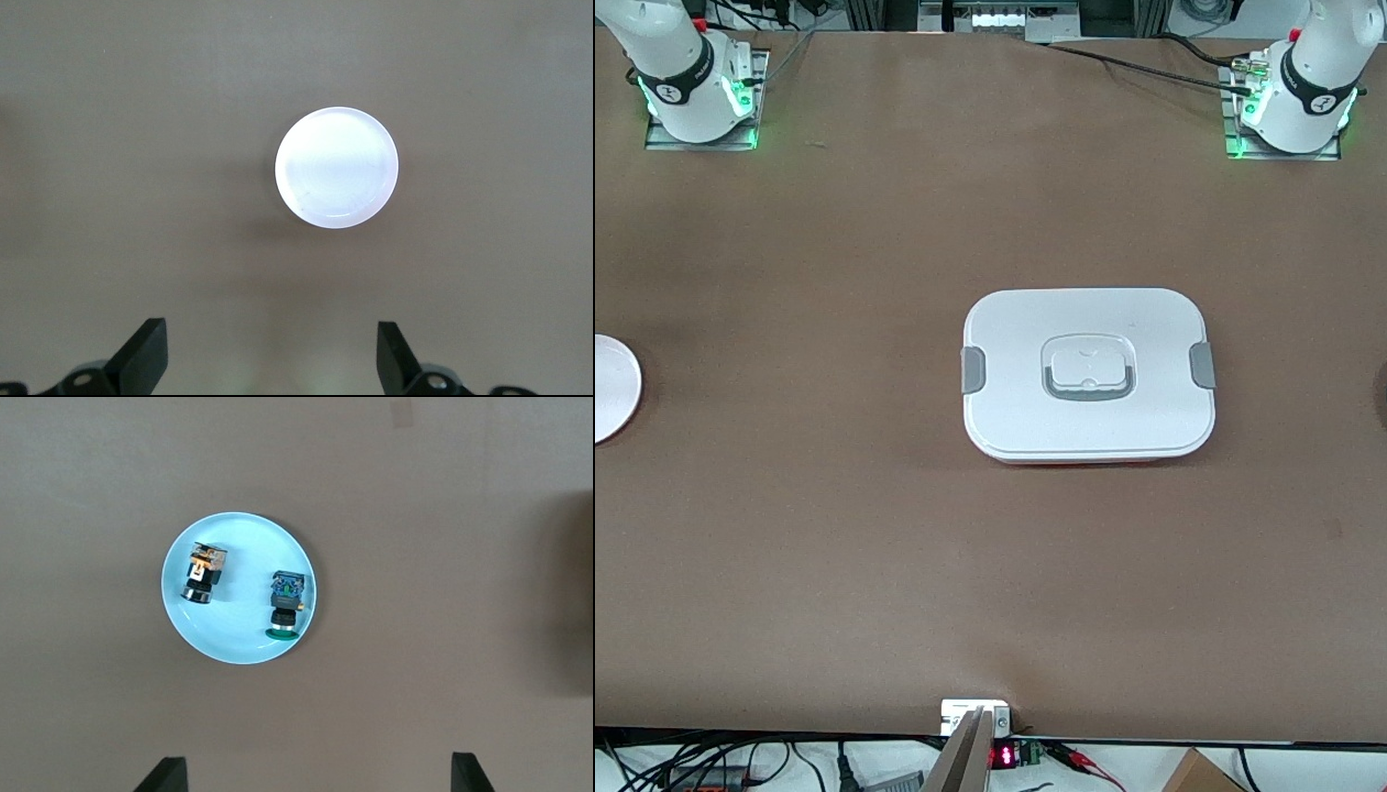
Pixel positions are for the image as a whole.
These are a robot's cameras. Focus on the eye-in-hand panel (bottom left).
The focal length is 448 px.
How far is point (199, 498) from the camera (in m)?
0.52
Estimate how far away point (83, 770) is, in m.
0.61
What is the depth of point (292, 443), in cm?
50.1
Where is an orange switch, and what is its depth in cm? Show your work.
Pixel: (205, 575)
Edge pixels: (196, 602), (210, 547)
Size in the image = sqrt((210 - 196)^2 + (602 - 547)^2) = 57 px
Actual size ≈ 6.5 cm
Depth = focal length * actual size / size in the image = 448 * 6.5 / 57 = 51.1 cm
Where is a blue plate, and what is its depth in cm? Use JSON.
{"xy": [240, 617], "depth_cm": 54.6}
